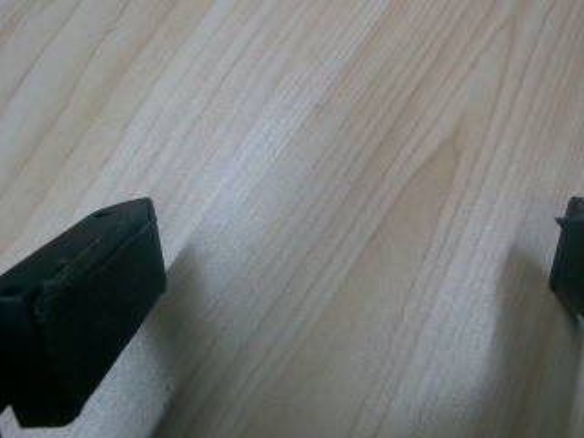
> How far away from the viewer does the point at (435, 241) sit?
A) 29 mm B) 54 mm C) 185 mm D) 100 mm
D) 100 mm
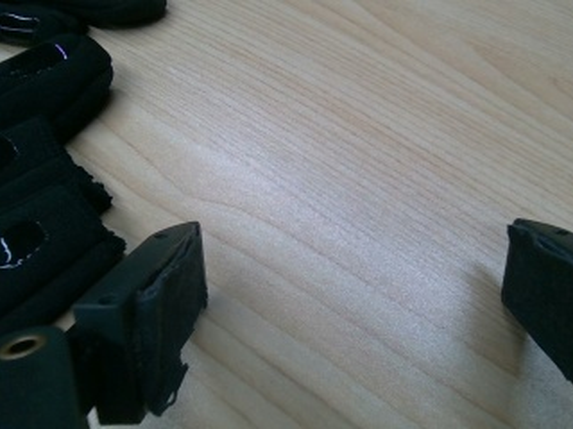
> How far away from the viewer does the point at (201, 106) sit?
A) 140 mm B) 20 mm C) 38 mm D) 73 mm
A) 140 mm
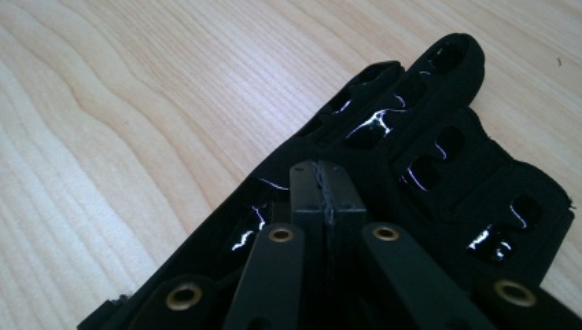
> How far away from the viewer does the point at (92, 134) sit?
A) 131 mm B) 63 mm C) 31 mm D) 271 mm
A) 131 mm
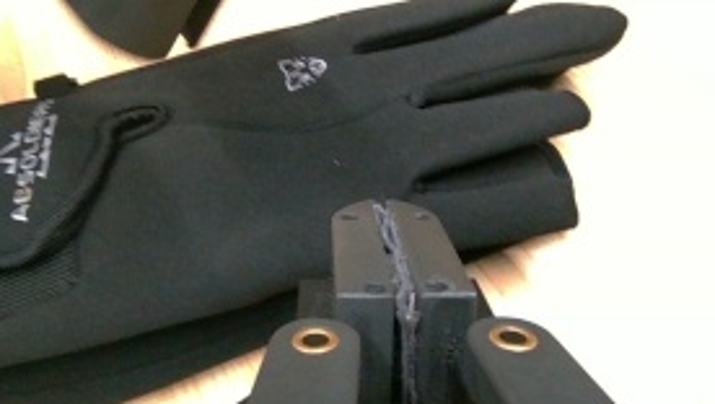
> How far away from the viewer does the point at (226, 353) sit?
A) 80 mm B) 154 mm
B) 154 mm
